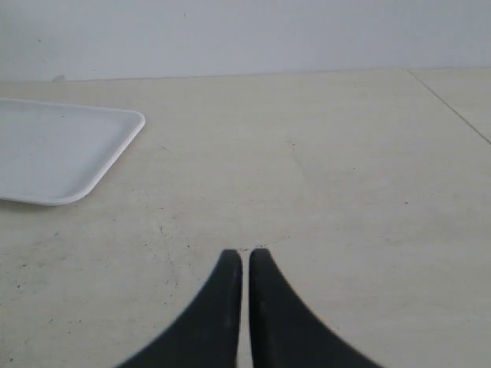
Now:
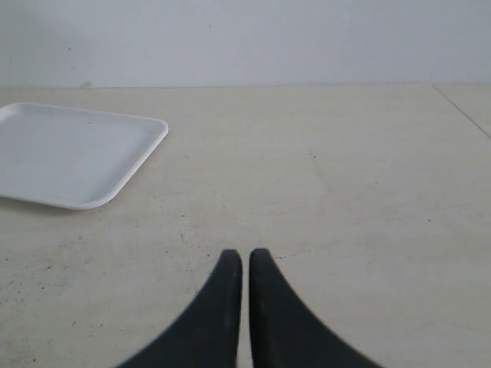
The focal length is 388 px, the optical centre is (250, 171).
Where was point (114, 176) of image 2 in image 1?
[90, 170]
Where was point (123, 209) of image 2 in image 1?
[100, 204]
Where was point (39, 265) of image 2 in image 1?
[13, 264]
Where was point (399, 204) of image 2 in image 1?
[377, 188]
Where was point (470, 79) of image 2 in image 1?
[444, 64]
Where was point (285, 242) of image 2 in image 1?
[265, 231]
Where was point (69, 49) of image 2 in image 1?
[39, 41]
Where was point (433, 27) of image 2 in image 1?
[408, 12]
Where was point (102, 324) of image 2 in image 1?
[80, 320]
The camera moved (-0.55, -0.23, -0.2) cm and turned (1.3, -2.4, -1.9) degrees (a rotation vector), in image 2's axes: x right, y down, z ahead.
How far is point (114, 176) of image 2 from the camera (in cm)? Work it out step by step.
Same point in image 1: (90, 170)
Lens distortion: small
Corrected for the turn = (90, 170) rotated by (-1.3, 2.4, 1.9) degrees = (109, 174)
Shift in x = 109 − 114 = -5 px, too small to triangulate
Estimated depth ≈ 44.8 cm
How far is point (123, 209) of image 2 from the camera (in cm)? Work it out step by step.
Same point in image 1: (100, 204)
Lens distortion: small
Corrected for the turn = (100, 204) rotated by (-1.3, 2.4, 1.9) degrees = (117, 208)
Shift in x = 117 − 123 = -6 px, too small to triangulate
Estimated depth ≈ 39.6 cm
